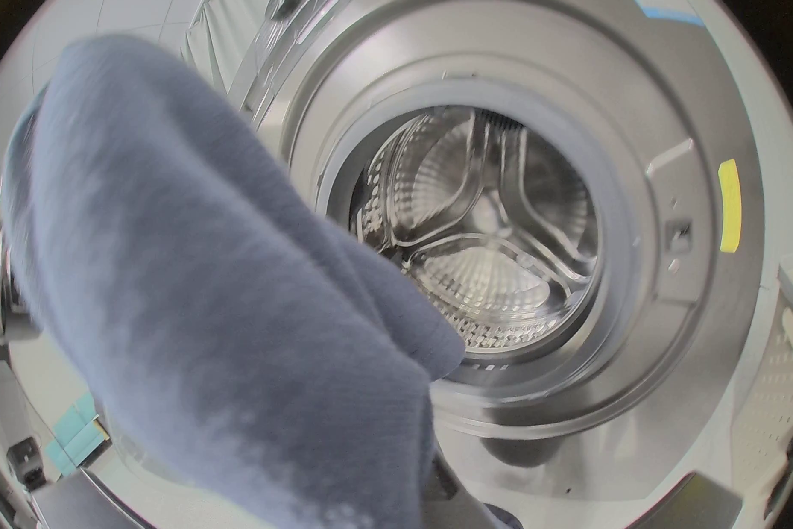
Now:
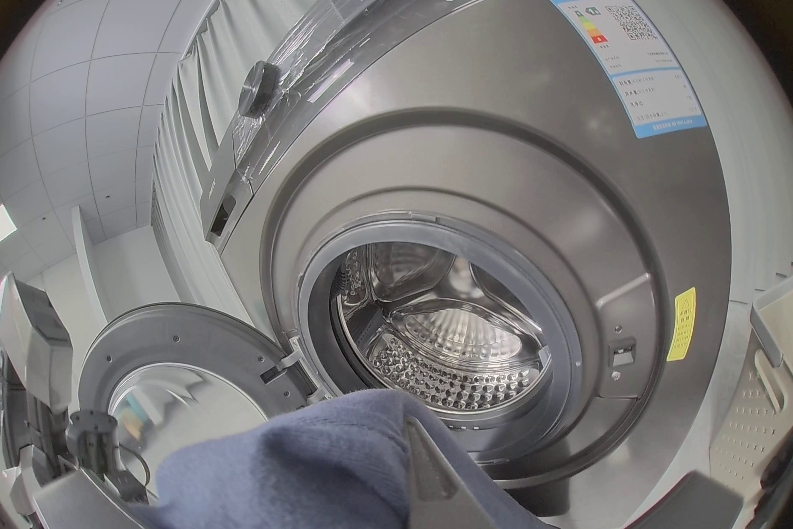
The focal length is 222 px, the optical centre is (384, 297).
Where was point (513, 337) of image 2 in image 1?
[540, 284]
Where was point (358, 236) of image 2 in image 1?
[390, 105]
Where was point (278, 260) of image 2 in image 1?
[295, 165]
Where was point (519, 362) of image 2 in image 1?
[546, 313]
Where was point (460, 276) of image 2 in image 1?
[485, 215]
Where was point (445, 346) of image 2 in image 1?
[467, 295]
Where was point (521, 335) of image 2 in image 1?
[549, 281]
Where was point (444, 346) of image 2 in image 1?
[466, 295]
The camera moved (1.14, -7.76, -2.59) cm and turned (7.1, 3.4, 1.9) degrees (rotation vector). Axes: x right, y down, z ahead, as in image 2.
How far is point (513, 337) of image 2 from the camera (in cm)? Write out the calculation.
Same point in image 1: (540, 284)
Lens distortion: too large to triangulate
Depth by eye ≈ 45.5 cm
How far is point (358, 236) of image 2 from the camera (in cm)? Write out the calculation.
Same point in image 1: (390, 105)
Lens distortion: too large to triangulate
Depth by eye ≈ 18.2 cm
